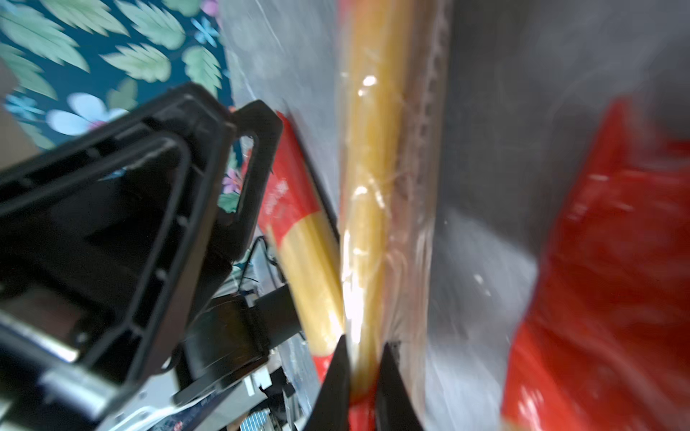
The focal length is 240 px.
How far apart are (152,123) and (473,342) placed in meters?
0.171

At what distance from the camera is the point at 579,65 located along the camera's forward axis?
7.4 cm

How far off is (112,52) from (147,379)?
0.476 m

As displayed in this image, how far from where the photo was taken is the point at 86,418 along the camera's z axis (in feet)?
0.213

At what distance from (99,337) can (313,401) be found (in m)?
0.065

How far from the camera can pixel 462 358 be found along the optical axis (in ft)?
0.478

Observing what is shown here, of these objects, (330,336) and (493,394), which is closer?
(493,394)

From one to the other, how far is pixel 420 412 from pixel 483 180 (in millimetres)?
126

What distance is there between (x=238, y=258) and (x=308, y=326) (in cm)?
12.3

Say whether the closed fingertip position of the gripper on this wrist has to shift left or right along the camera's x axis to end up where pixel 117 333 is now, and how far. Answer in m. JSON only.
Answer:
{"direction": "left", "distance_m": 0.071}

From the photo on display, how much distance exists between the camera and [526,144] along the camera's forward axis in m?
0.091

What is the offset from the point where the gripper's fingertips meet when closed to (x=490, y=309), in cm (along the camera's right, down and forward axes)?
(6.7, -0.4, 2.7)

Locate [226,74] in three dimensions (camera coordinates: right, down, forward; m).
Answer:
(-0.233, -0.229, 0.434)

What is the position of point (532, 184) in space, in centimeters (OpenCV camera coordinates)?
(6.8, -0.9, 9.3)

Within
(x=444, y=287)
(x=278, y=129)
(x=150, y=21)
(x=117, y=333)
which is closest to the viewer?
(x=117, y=333)

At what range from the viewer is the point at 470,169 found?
0.111m

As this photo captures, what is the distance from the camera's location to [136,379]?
6.8 centimetres

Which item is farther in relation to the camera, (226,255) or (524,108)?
(226,255)

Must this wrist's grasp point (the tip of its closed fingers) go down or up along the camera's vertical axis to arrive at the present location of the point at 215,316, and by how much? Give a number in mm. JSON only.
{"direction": "down", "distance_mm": 63}

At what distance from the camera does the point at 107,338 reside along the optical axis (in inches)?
2.76

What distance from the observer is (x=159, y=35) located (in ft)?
1.195

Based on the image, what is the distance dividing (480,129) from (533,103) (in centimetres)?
2.0

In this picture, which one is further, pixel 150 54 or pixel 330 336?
pixel 150 54

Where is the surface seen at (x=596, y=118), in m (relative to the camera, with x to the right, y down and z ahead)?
(0.074, -0.026, 0.074)

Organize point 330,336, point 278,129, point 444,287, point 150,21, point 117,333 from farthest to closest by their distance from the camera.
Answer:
point 150,21 → point 330,336 → point 444,287 → point 278,129 → point 117,333

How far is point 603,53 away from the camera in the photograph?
0.070 metres

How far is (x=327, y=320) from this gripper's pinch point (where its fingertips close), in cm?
12.1
